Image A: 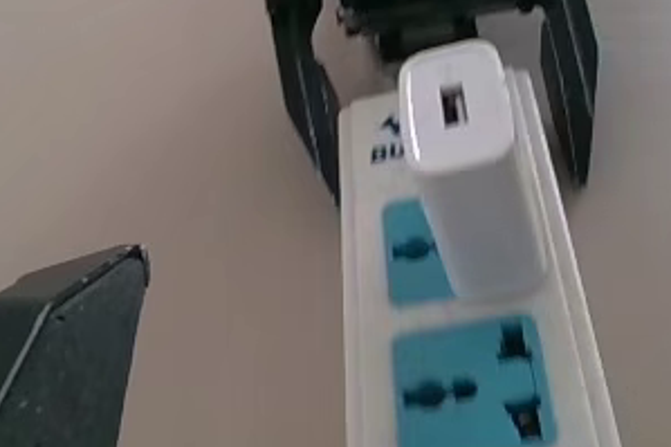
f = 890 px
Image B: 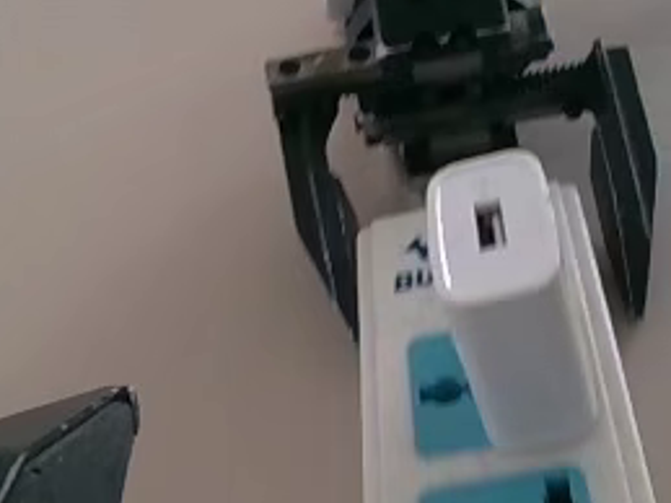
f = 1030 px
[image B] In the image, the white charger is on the right.
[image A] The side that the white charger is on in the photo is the right.
